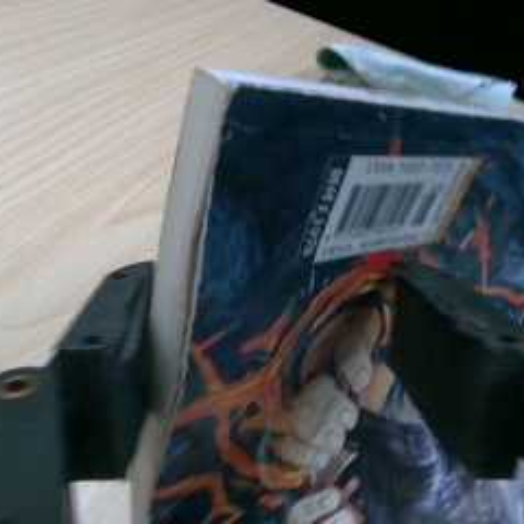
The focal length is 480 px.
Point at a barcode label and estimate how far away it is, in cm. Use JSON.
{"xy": [400, 193], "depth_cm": 9.7}
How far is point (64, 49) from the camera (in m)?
0.32
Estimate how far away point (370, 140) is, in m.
0.09
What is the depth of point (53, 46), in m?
0.32
